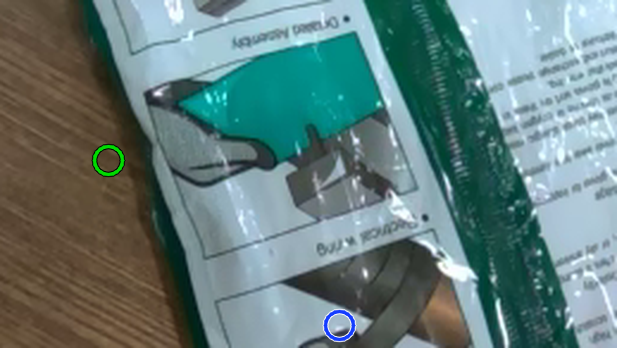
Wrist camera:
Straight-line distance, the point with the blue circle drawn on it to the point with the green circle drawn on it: 2.6 inches.
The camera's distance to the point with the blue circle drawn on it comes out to 6.7 inches.
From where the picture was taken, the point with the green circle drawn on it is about 7.0 inches away.
